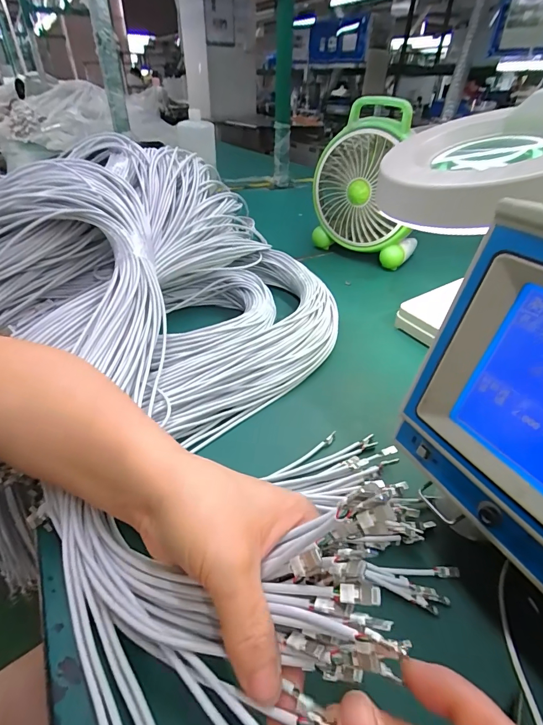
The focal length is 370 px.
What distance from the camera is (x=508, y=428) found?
8.11 inches

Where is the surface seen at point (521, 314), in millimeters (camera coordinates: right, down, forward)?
(130, -25, 193)

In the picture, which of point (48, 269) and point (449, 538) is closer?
point (449, 538)

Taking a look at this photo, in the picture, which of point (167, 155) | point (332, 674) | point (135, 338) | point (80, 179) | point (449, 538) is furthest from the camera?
point (167, 155)

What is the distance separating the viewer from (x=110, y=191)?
1.479 ft

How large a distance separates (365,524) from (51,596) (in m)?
0.220

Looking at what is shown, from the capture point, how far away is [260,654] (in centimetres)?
15.1

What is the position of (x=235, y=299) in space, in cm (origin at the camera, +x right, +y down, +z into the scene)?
(-5.4, -9.5, 56.2)

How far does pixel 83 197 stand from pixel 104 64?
1.806 ft

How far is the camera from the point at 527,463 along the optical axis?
19.9 cm

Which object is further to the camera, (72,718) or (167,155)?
(167,155)

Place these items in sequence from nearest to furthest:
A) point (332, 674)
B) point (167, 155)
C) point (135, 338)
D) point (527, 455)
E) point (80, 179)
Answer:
point (332, 674) < point (527, 455) < point (135, 338) < point (80, 179) < point (167, 155)

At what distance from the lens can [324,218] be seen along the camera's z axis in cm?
73.6

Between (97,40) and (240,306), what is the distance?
2.196ft

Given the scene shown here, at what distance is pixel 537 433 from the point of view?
0.635ft

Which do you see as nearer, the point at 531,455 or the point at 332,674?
the point at 332,674

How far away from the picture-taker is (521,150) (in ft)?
1.242

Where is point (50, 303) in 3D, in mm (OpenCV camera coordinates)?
(-288, -77, 484)

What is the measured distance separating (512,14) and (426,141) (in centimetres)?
222.8

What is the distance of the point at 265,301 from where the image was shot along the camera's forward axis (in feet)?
1.679

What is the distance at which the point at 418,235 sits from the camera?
732 millimetres

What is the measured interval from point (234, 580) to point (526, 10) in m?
2.821

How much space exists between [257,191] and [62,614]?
3.550ft
